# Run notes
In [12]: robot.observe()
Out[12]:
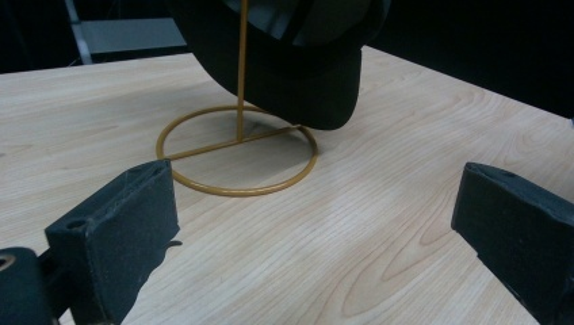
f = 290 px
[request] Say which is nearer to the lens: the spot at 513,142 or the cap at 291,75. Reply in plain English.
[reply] In this photo, of the spot at 513,142 and the cap at 291,75, the one closer to the camera is the cap at 291,75.
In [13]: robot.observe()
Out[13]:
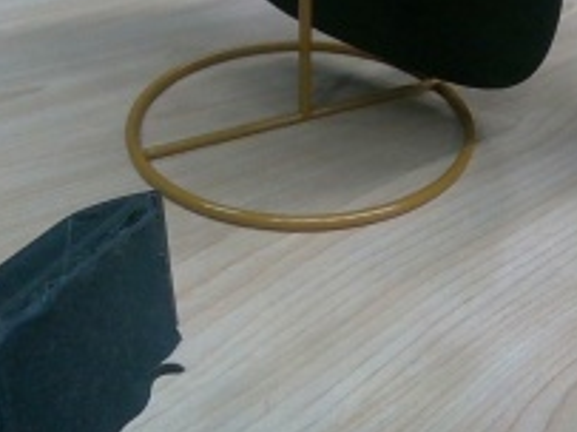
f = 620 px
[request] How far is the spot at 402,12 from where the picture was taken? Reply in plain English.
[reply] The depth of the spot at 402,12 is 252 mm.
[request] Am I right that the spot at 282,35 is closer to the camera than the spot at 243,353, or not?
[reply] no
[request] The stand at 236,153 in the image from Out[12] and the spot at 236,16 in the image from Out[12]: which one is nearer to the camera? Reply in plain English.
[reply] Between the stand at 236,153 in the image from Out[12] and the spot at 236,16 in the image from Out[12], the lens is nearest to the spot at 236,16 in the image from Out[12].
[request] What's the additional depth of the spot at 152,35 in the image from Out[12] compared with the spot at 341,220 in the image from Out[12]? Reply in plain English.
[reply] Compared with the spot at 341,220 in the image from Out[12], the spot at 152,35 in the image from Out[12] is farther from the lens by 1357 mm.
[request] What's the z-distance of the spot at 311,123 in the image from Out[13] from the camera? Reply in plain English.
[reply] The image puts the spot at 311,123 in the image from Out[13] at a depth of 297 mm.
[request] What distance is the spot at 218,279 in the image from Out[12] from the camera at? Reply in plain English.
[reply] The distance between the lens and the spot at 218,279 in the image from Out[12] is 182 mm.
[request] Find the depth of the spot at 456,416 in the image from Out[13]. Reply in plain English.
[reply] The spot at 456,416 in the image from Out[13] is at a depth of 174 mm.
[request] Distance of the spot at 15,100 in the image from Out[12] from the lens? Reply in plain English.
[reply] The camera's distance to the spot at 15,100 in the image from Out[12] comes out to 331 mm.
